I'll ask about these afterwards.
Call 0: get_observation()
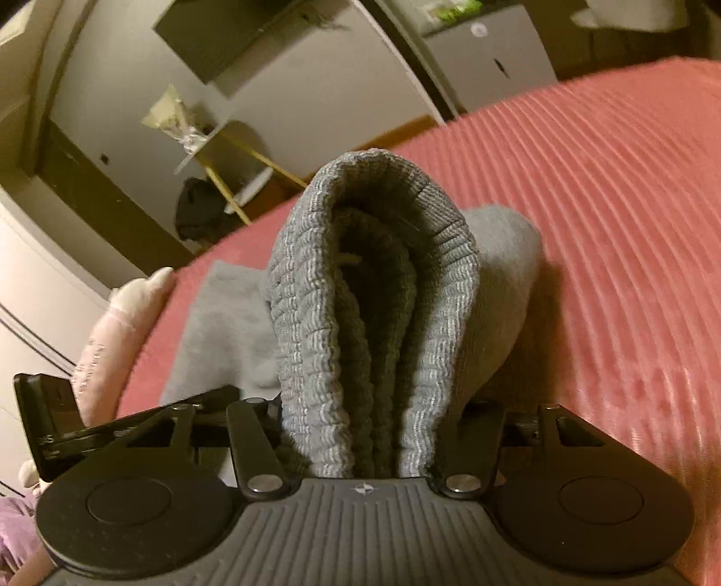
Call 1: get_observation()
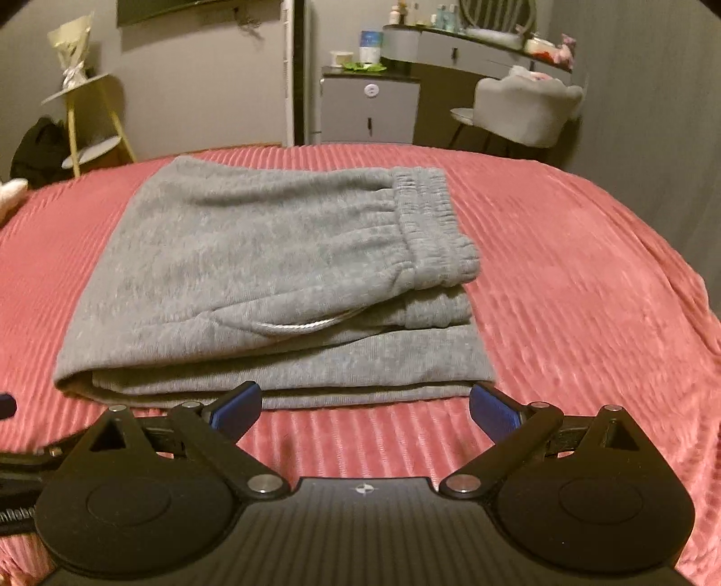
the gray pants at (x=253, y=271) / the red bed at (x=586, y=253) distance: 15.5 in
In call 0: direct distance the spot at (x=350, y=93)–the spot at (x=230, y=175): 37.4 in
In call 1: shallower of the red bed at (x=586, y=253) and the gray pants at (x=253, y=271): the gray pants
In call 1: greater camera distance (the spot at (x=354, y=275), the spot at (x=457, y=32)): the spot at (x=457, y=32)
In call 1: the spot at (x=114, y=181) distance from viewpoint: 17.4 in
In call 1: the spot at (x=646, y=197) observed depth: 33.8 in
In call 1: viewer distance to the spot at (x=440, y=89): 48.4 in
